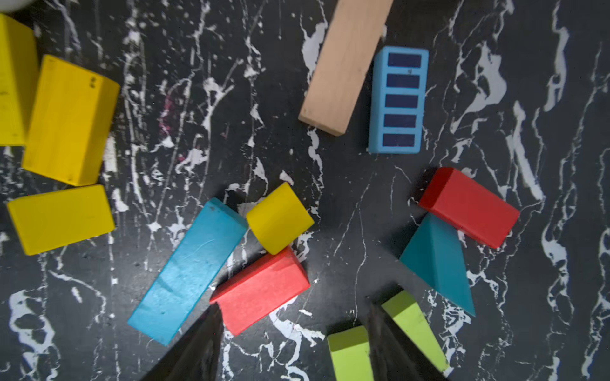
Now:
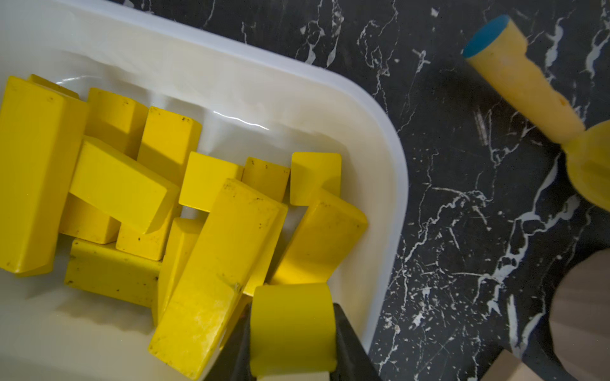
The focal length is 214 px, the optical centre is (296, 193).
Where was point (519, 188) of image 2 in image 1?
out of view
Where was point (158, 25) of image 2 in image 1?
out of view
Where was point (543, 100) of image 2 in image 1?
out of view
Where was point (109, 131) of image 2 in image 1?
out of view
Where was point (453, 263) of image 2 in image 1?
out of view
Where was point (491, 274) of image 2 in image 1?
out of view
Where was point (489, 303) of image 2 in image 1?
out of view
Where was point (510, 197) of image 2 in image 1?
out of view
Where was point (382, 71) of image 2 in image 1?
out of view
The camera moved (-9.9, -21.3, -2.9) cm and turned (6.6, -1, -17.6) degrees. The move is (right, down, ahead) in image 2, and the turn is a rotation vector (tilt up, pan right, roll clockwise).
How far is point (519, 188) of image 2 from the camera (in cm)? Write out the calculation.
Match in image 1: out of view, so can't triangulate
Estimated depth ~ 16.8 cm
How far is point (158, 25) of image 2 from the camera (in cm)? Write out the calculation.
Match in image 1: out of view, so can't triangulate
Estimated depth ~ 9.0 cm
